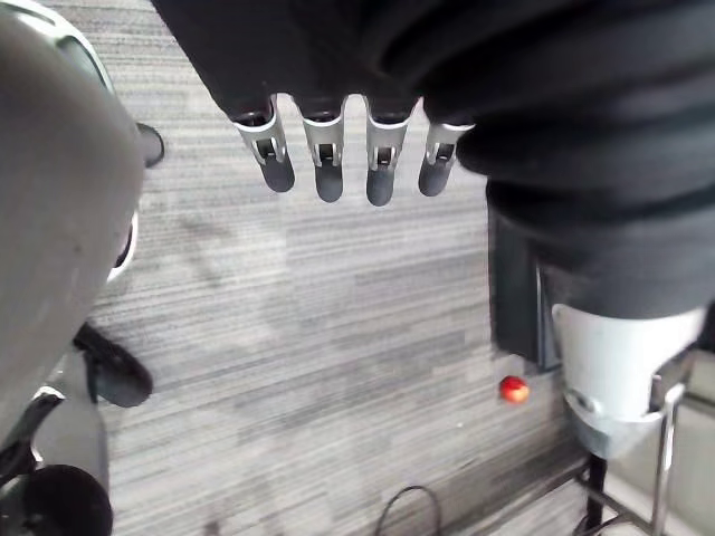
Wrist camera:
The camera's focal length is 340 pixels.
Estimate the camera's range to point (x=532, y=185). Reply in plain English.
It's about 6.7 cm away.
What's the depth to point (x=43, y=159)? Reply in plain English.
Maybe 11.5 cm.
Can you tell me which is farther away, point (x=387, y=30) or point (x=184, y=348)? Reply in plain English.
Point (x=184, y=348) is farther.
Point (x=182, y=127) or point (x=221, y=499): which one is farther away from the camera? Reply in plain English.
The more distant is point (x=221, y=499).
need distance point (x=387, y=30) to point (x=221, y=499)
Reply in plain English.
It's about 76.0 cm.
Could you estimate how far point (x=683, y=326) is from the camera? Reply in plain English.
Close to 7.7 cm.
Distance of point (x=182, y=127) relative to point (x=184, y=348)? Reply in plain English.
Just about 35.2 cm.
